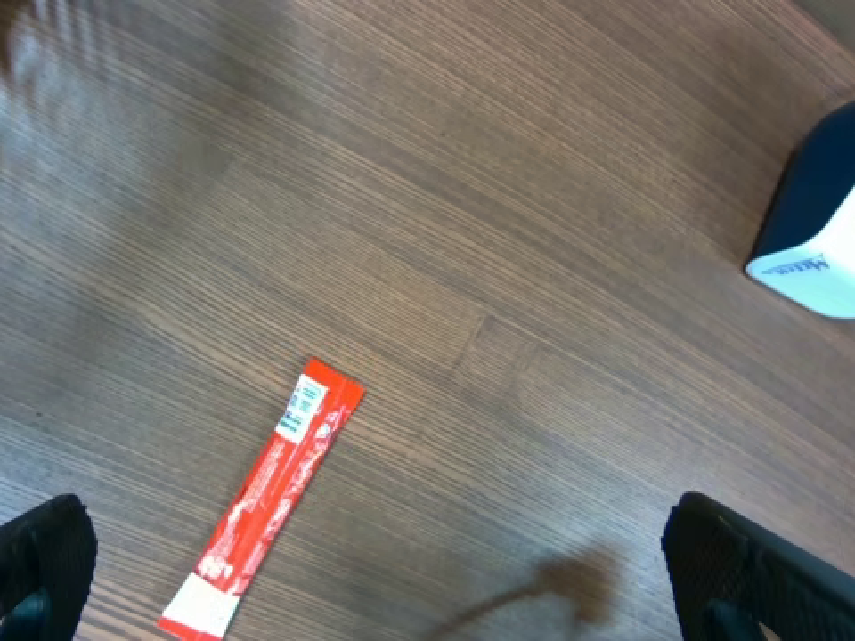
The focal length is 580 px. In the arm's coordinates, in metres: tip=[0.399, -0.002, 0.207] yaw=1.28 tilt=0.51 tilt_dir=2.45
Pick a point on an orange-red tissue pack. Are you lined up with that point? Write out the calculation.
Orange-red tissue pack: at (328, 394)
Spot straight below the gripper: (292, 389)
Gap right in the picture ≈ 0.020 m
Gap up in the picture ≈ -0.003 m
Picture right, in the arm's axes = (cos(yaw), sin(yaw)) = (cos(1.28), sin(1.28)) = (0.287, 0.958)
Picture up, in the arm's axes = (-sin(yaw), cos(yaw)) = (-0.958, 0.287)
Move = gap right × picture right + gap up × picture up = 0.020 × (0.287, 0.958) + (-0.003) × (-0.958, 0.287) = (0.009, 0.018) m
Target = tip + move = (0.399, -0.002) + (0.009, 0.018) = (0.408, 0.016) m
Distance to move = √(0.009² + 0.018²) = 0.02012 m
Lined up (within 0.02 m)? 0.02012 ≥ 0.02, so no
